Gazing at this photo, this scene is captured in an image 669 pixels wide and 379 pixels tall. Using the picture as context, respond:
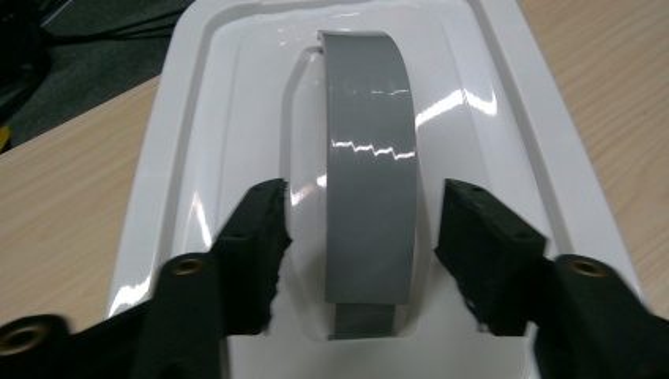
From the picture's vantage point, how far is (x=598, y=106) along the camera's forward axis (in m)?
0.281

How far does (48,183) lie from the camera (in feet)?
0.990

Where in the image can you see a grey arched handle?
(371, 158)

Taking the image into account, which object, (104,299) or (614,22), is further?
(614,22)

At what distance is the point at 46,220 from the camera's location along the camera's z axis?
28.6 cm

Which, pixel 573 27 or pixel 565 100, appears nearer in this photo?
pixel 565 100

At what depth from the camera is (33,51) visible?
1.243 metres

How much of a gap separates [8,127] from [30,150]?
4.015 feet

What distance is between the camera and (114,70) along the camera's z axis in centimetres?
125.8

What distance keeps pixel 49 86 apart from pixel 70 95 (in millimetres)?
112

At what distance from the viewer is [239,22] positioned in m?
0.268

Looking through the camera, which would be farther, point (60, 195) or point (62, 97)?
point (62, 97)

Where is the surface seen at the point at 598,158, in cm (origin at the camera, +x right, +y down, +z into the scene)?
(20.4, -2.4, 26.2)

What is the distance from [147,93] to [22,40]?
4.380ft

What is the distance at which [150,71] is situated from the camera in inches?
48.40

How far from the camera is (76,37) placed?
4.475 ft

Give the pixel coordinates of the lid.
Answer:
(239, 95)

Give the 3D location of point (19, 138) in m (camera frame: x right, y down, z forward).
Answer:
(-1.073, -0.176, 1.159)

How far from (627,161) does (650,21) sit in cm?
16.0
